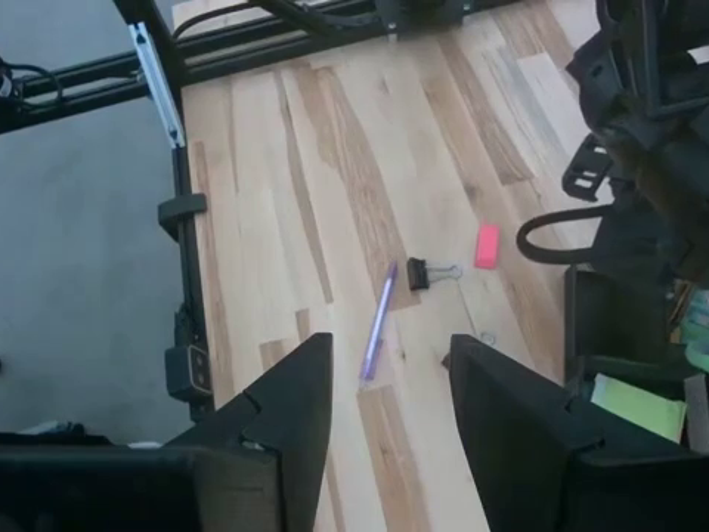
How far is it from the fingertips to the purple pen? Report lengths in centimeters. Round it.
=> 38cm.
